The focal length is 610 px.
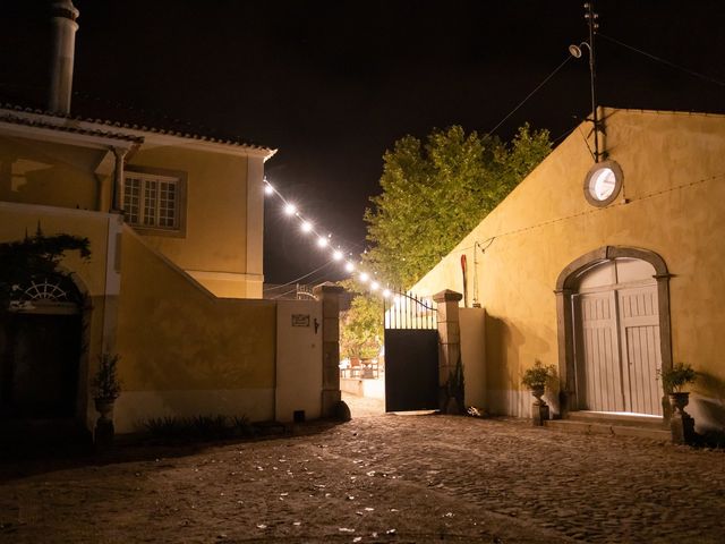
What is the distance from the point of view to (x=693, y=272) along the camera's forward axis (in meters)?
9.48

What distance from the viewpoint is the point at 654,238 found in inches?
398

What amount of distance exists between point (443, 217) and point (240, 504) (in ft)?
60.6

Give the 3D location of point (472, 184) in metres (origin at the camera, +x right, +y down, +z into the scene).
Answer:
(4.14, -3.29, 22.97)

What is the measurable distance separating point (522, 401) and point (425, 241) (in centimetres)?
1113

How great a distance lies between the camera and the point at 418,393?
43.1 ft

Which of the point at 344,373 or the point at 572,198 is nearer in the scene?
the point at 572,198

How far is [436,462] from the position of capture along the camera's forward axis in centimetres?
748

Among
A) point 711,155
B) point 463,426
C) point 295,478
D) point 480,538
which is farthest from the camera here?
point 463,426

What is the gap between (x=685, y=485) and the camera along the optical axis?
20.0 ft

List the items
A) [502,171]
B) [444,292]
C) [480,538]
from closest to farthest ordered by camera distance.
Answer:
[480,538] < [444,292] < [502,171]

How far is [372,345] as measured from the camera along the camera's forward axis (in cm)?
2780

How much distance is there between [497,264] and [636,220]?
345cm

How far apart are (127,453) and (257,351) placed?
10.7 ft

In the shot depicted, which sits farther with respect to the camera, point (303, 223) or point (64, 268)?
point (303, 223)

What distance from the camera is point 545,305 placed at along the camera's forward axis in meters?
12.1

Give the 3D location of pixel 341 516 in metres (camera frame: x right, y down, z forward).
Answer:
(-0.17, 2.00, 5.02)

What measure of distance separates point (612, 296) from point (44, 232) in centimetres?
968

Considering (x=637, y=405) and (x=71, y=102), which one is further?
(x=71, y=102)

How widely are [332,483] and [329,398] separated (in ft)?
17.9

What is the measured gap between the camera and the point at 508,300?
13023mm

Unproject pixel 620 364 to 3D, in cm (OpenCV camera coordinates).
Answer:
(456, 163, 1084)

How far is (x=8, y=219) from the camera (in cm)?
941
